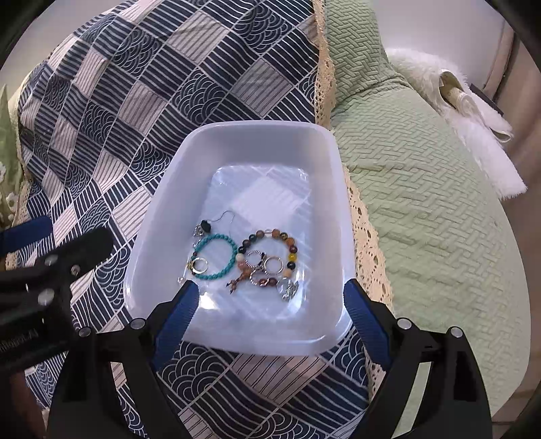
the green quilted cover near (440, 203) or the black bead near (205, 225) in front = green quilted cover
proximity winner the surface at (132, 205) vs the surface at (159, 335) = surface at (159, 335)
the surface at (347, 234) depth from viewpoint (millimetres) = 177
